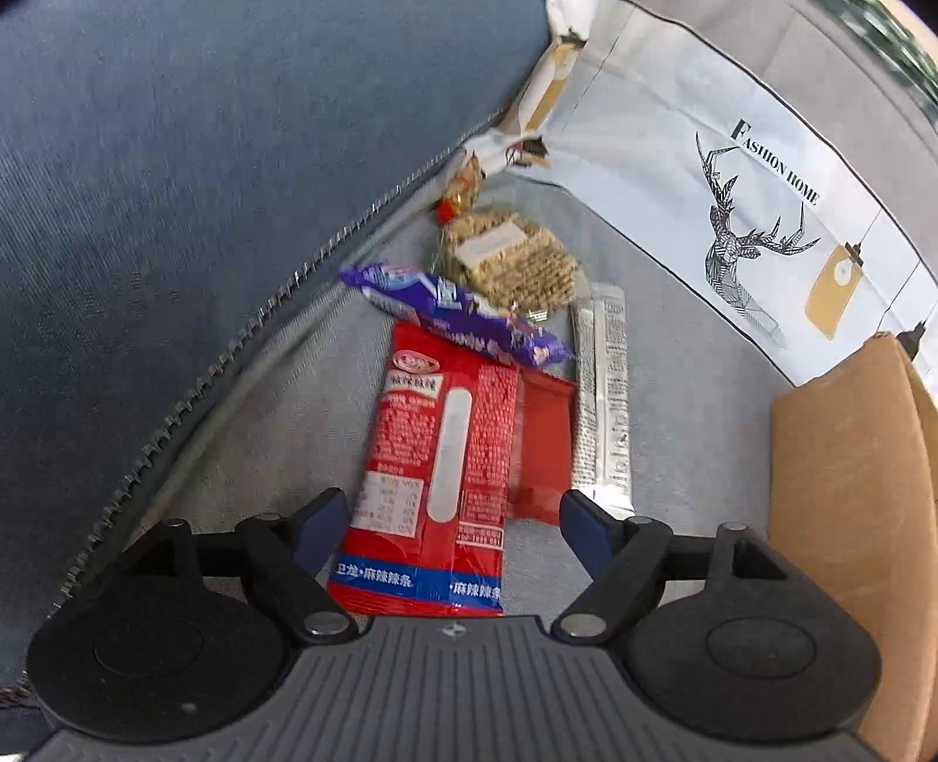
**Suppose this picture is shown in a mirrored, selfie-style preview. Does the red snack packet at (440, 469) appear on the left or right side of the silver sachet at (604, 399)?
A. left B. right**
B.

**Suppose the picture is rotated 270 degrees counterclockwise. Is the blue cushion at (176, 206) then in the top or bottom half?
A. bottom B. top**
B.

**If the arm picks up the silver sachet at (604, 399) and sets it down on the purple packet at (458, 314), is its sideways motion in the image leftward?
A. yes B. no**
A.

